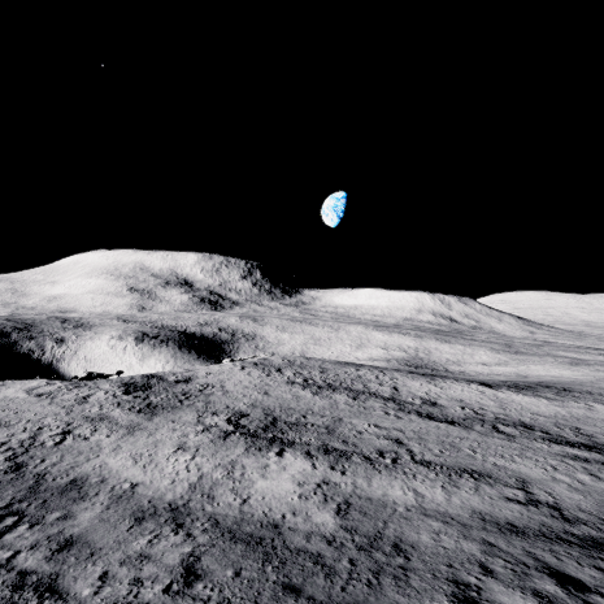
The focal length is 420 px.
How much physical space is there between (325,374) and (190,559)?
38626mm

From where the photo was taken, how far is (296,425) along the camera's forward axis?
26673mm

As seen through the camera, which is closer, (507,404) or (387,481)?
(387,481)

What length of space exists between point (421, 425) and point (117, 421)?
20032 mm

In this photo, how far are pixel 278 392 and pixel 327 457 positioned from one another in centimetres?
1779

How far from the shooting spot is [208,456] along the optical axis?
19.3 metres

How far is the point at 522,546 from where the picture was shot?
11.3m

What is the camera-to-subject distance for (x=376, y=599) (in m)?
8.31

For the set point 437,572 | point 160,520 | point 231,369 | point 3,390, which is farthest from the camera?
point 231,369

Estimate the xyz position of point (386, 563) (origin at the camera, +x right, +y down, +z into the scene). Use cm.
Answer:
(222, 691, 1016)

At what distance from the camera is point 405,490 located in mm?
15980

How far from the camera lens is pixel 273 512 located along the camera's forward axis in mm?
13655

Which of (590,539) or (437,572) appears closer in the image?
(437,572)

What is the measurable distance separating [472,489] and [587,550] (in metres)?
5.38

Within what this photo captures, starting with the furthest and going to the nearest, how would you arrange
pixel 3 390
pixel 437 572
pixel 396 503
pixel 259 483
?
pixel 3 390, pixel 259 483, pixel 396 503, pixel 437 572

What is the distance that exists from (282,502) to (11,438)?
1569 centimetres

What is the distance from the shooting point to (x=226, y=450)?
2050cm

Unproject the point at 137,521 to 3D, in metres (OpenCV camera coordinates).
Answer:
(-5.16, 6.99, 12.68)

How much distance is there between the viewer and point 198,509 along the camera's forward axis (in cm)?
1398

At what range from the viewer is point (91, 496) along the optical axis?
47.8 feet

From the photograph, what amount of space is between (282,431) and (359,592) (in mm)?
16291

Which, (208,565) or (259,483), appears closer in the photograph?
(208,565)

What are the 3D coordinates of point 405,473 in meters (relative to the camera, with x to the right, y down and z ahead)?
(4.74, 7.91, 17.95)
